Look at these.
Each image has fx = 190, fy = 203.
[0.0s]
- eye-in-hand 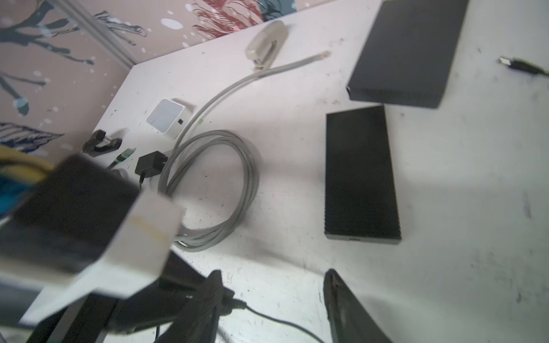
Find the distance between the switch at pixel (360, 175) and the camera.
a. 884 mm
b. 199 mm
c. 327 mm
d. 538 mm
b. 199 mm
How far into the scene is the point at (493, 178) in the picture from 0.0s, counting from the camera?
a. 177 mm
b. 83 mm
a. 177 mm
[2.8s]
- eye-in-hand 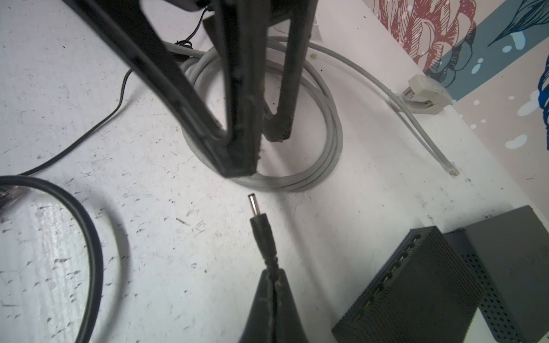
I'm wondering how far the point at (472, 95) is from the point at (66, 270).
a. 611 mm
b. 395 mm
a. 611 mm
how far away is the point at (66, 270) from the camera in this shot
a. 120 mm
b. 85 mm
a. 120 mm
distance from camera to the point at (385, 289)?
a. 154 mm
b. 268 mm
a. 154 mm
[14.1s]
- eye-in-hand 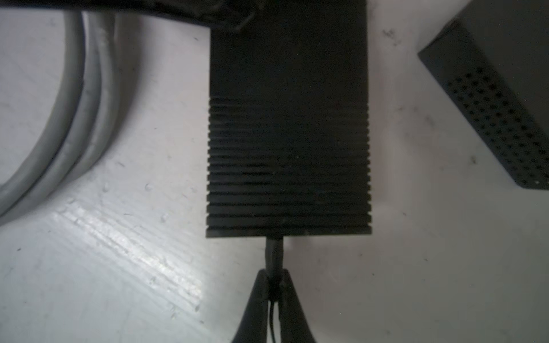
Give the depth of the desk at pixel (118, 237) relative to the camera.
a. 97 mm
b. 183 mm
a. 97 mm
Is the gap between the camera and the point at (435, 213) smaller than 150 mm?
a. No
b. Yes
b. Yes
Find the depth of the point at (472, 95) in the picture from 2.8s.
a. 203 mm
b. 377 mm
b. 377 mm
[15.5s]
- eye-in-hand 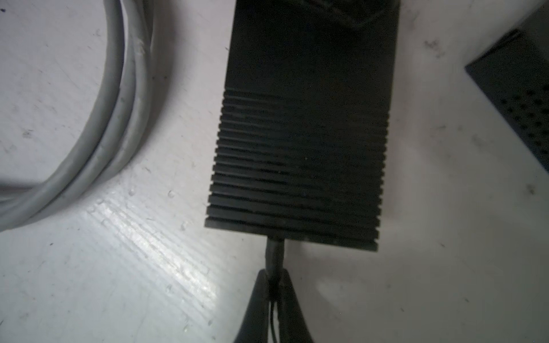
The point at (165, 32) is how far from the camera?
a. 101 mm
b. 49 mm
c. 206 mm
a. 101 mm
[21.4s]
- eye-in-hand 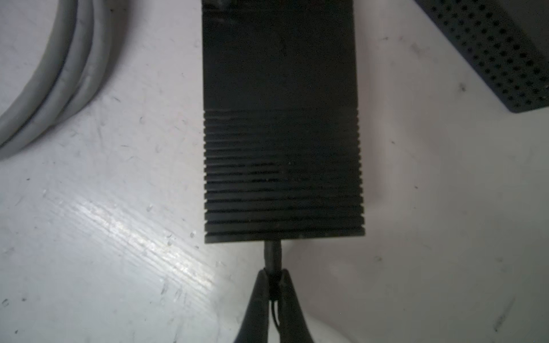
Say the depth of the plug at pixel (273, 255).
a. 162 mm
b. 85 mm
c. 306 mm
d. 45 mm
b. 85 mm
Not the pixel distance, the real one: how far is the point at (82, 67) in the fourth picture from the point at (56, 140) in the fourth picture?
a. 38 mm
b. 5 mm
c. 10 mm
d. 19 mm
a. 38 mm
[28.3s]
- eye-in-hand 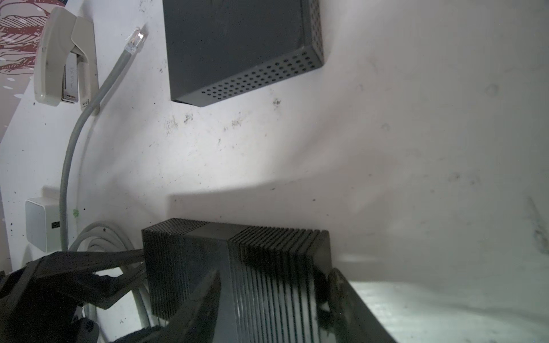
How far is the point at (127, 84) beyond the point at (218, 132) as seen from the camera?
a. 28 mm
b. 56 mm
b. 56 mm
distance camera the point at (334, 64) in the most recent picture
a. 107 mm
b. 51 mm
a. 107 mm
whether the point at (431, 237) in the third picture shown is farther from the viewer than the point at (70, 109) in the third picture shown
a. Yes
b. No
a. Yes
